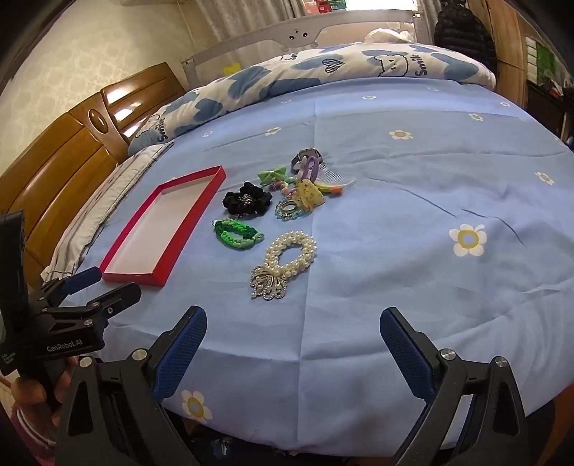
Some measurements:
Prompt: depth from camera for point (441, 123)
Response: roughly 0.373 meters

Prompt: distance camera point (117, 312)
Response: roughly 0.125 meters

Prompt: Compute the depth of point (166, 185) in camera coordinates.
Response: roughly 0.486 meters

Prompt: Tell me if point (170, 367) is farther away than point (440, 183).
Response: no

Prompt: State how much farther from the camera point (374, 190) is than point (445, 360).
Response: roughly 0.222 meters

